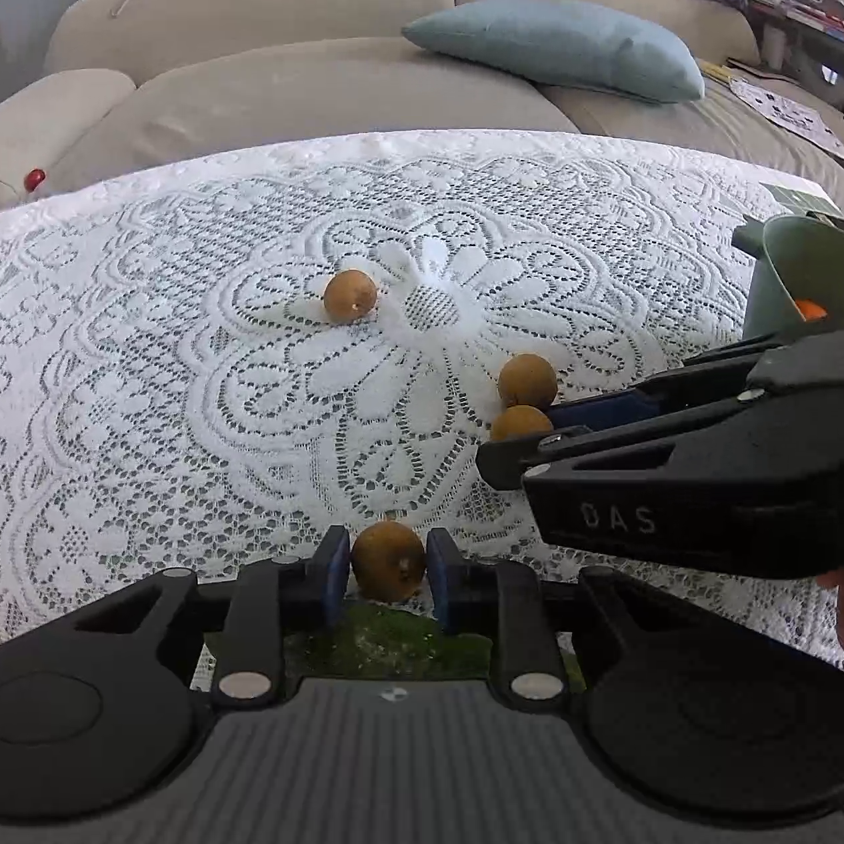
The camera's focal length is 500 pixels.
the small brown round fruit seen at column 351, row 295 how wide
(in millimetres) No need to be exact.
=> Around 27 millimeters.
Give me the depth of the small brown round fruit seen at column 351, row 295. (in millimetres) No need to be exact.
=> Around 239 millimeters.
